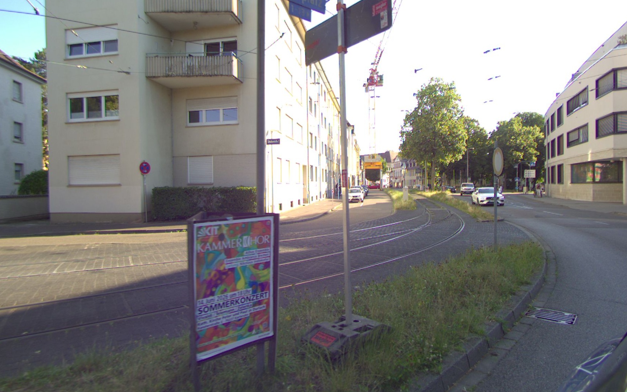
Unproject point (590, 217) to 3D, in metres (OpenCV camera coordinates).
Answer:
(12.68, 0.92, 17.52)

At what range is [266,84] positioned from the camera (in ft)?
8.57

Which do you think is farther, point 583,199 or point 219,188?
point 583,199

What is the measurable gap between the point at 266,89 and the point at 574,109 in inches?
1713

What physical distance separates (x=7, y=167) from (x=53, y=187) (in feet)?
36.2

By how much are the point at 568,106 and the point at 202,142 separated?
1464 inches

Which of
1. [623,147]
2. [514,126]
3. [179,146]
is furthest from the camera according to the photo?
[514,126]

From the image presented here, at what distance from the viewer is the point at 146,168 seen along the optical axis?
1697cm

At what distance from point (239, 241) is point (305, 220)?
8.16m

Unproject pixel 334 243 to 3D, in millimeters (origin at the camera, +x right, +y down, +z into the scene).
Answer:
(612, 1343, 10851)

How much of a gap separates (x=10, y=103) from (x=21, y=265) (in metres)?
23.8

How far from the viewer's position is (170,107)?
19.3m

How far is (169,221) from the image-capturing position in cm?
1705

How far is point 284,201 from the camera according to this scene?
76.2 ft

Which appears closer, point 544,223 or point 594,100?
point 544,223

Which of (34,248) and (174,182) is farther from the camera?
(174,182)

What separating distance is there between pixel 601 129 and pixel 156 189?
1289 inches

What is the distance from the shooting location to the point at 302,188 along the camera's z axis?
28.7 meters

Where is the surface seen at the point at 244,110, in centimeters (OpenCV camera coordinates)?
(-359, -427, 1872)

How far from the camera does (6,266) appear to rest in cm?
787

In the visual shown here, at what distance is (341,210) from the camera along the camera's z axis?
2536 cm

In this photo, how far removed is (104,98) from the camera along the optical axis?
17135 millimetres

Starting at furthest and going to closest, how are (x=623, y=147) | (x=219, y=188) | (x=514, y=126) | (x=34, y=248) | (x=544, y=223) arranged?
(x=514, y=126), (x=623, y=147), (x=219, y=188), (x=544, y=223), (x=34, y=248)
